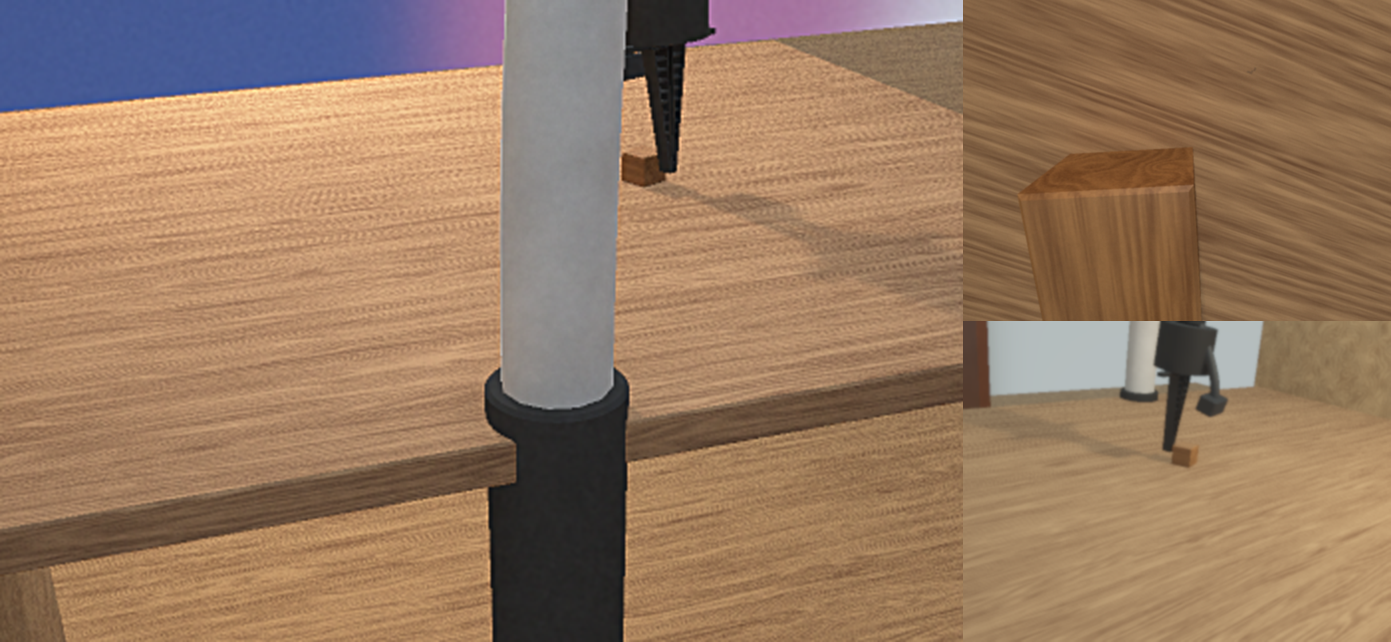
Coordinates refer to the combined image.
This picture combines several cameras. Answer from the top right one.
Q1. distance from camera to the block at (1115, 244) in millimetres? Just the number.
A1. 64

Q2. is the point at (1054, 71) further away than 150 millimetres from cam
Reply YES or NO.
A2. NO

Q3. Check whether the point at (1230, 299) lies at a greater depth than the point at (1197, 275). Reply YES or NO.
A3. YES

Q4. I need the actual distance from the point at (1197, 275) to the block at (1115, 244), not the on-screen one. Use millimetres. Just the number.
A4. 16

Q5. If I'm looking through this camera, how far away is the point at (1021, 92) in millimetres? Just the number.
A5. 88

